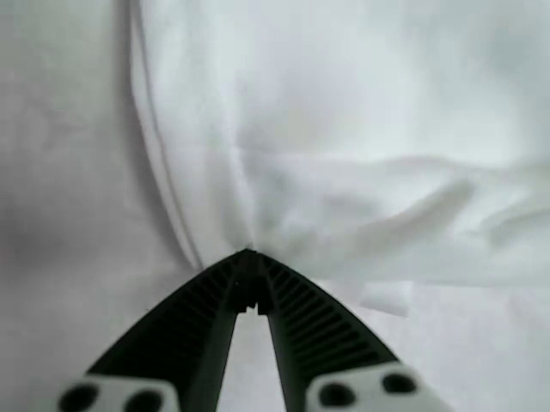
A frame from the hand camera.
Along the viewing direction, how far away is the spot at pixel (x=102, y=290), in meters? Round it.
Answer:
Somewhere near 0.13 meters.
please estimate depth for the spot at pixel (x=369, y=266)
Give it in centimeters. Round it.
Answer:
14 centimeters, roughly.
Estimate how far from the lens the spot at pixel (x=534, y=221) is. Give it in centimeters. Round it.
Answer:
The camera is 13 centimeters from the spot at pixel (x=534, y=221).
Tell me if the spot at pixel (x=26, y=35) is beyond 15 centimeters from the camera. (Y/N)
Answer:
N.
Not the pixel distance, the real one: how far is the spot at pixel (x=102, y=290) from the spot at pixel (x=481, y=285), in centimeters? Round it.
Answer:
Just about 12 centimeters.
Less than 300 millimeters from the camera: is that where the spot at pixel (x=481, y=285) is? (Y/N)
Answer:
Y.
